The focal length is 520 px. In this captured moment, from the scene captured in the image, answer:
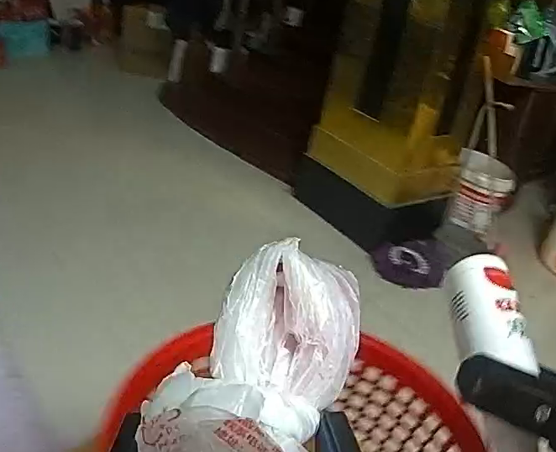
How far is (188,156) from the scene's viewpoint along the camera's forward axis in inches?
94.91

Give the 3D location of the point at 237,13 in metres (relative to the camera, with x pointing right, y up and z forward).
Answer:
(-0.223, 1.282, 2.925)

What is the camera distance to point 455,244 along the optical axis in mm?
2120

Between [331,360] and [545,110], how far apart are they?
9.098 feet

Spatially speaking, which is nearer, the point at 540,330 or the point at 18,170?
the point at 540,330

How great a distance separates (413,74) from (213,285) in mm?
991

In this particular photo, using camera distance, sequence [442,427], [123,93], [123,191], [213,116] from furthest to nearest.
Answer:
[123,93], [213,116], [123,191], [442,427]

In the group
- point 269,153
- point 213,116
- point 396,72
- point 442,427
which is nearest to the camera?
point 442,427

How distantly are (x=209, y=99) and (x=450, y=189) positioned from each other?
141.6 centimetres

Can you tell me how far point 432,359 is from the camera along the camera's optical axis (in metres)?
1.527

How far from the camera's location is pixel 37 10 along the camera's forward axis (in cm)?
357.7

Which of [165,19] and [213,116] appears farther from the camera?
[165,19]

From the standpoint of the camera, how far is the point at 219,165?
7.861ft

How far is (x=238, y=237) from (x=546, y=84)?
1619 mm

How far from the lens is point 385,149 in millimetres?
1867

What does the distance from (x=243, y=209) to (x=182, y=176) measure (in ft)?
1.158

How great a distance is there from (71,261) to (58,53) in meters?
2.827

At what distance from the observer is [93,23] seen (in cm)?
392.9

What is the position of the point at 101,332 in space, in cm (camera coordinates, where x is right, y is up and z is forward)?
(-49.0, -28.9, 135.3)

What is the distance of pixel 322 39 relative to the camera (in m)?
2.899

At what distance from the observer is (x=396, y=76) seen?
176.1 cm

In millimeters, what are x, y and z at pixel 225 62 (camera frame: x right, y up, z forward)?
(-308, 1015, 3079)
